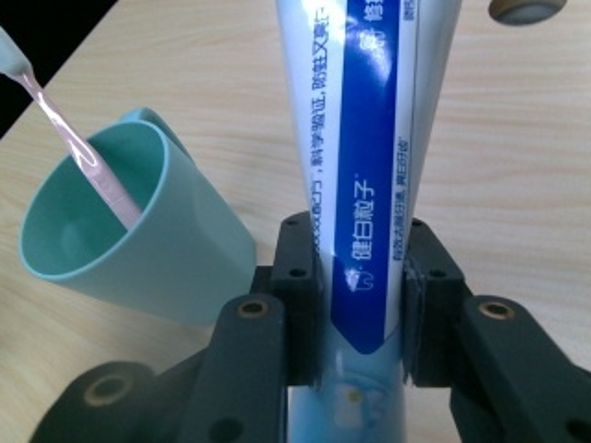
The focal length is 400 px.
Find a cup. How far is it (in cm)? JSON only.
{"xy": [167, 268], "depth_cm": 18.3}
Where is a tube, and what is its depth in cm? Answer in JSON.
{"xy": [366, 47], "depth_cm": 7.5}
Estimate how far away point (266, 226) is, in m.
0.269
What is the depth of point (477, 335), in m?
0.066
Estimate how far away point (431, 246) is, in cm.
9.0
